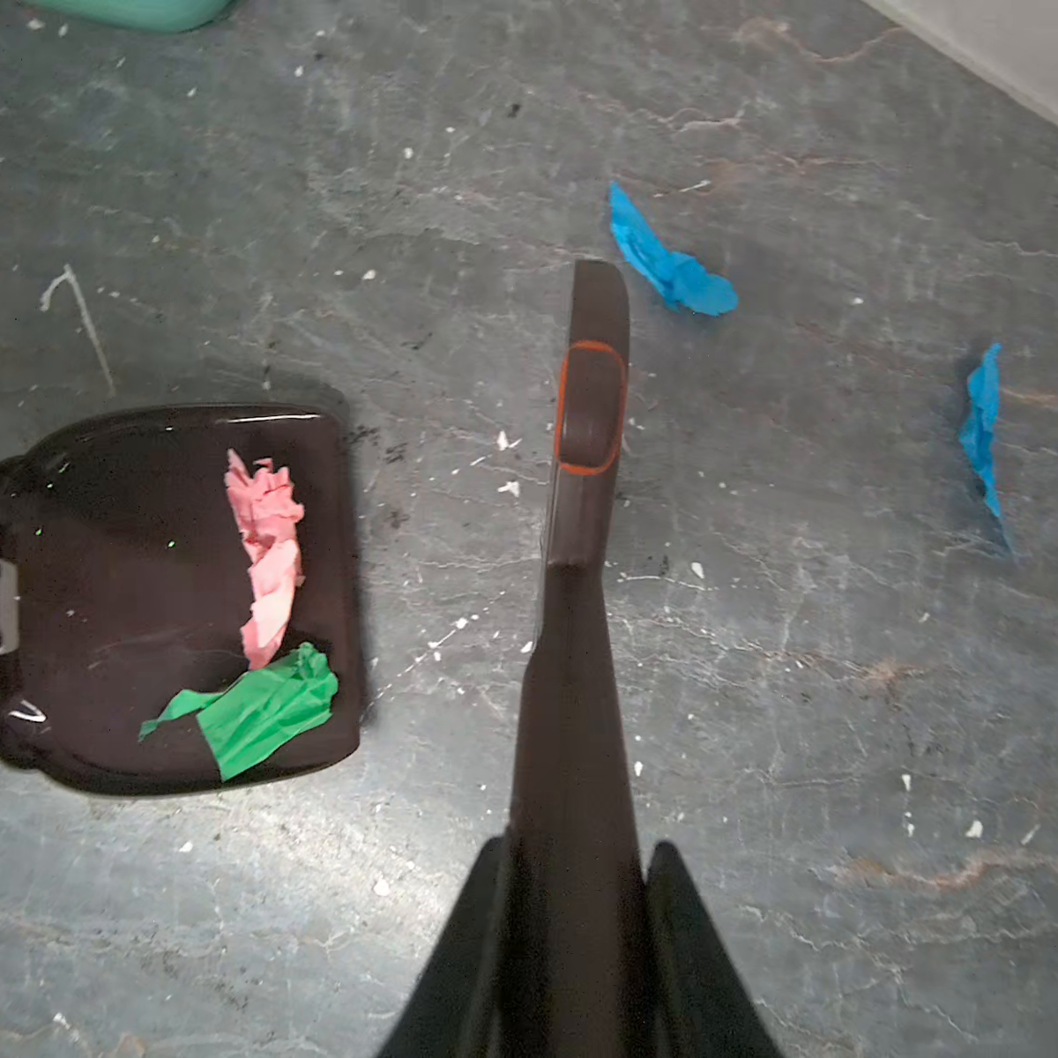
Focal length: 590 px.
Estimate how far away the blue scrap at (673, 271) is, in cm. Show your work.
True size ≈ 8.0 cm
Opposite edges: (611, 217), (721, 313)
Size in the image = sqrt((721 - 611)^2 + (313 - 217)^2) = 146 px
Depth = focal length * true size / size in the image = 590 * 8.0 / 146 = 32.3 cm
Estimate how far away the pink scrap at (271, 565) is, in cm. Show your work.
True size ≈ 8.9 cm
Opposite edges: (260, 460), (280, 645)
Size in the image = sqrt((280 - 260)^2 + (645 - 460)^2) = 186 px
Depth = focal length * true size / size in the image = 590 * 8.9 / 186 = 28.2 cm
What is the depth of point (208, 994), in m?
0.291
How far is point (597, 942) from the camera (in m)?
0.072
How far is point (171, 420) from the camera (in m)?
0.304
